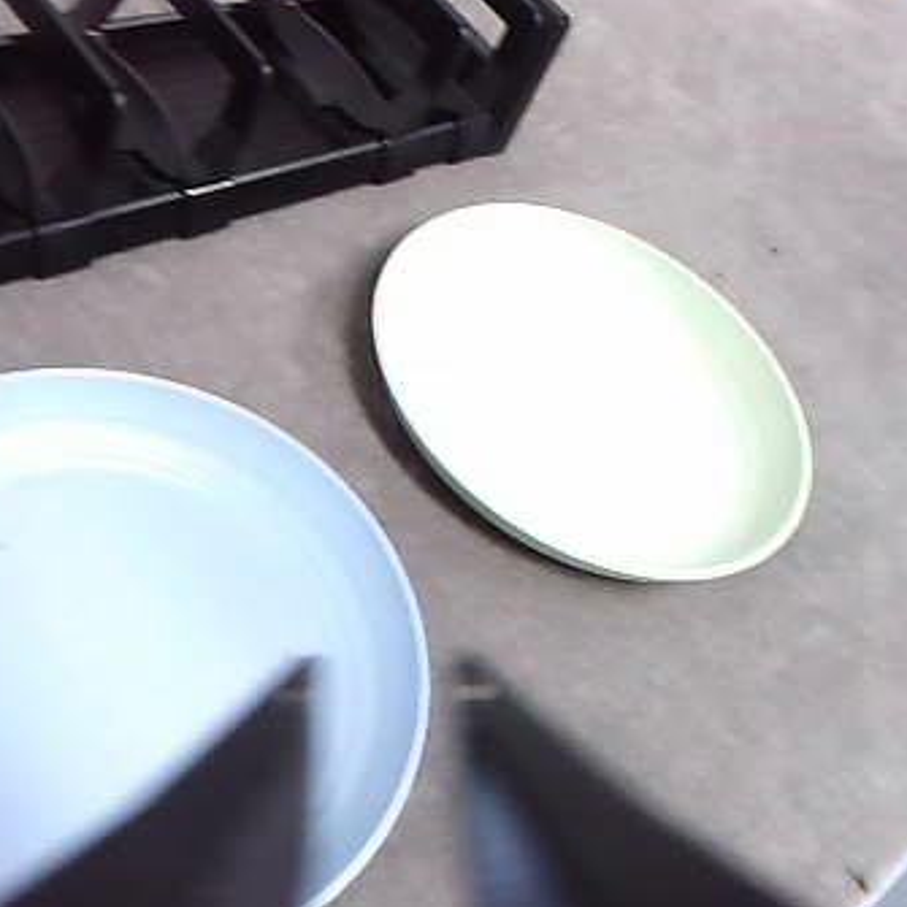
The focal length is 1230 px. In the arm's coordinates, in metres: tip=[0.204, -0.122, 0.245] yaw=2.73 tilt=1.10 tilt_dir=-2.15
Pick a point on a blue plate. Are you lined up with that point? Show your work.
Blue plate: at (39, 610)
Where the gripper would land if lowered vertically: below the image
Gap right in the image ~ -0.038 m
Gap up in the image ~ 0.149 m
Image right, in the arm's axes = (cos(yaw), sin(yaw)) = (cos(2.73), sin(2.73)) = (-0.916, 0.400)
Image up, in the arm's axes = (-sin(yaw), cos(yaw)) = (-0.400, -0.916)
Move = gap right * image right + gap up * image up = -0.038 * (-0.916, 0.400) + 0.149 * (-0.400, -0.916) = (-0.025, -0.152) m
Goal = tip + move = (0.204, -0.122) + (-0.025, -0.152) = (0.179, -0.274) m
Distance to move = sqrt((-0.025)**2 + (-0.152)**2) = 0.154 m
Lined up (within 0.02 m)? 0.154 >= 0.02, so no
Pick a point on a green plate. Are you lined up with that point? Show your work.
Green plate: at (599, 380)
Where the gripper would land if lowered vertically: below the image
Gap right in the image ~ 0.176 m
Gap up in the image ~ 0.315 m
Image right, in the arm's axes = (cos(yaw), sin(yaw)) = (cos(2.73), sin(2.73)) = (-0.916, 0.400)
Image up, in the arm's axes = (-sin(yaw), cos(yaw)) = (-0.400, -0.916)
Move = gap right * image right + gap up * image up = 0.176 * (-0.916, 0.400) + 0.315 * (-0.400, -0.916) = (-0.287, -0.218) m
Goal = tip + move = (0.204, -0.122) + (-0.287, -0.218) = (-0.083, -0.340) m
Distance to move = sqrt((-0.287)**2 + (-0.218)**2) = 0.360 m
Lined up (within 0.02 m)? 0.360 >= 0.02, so no
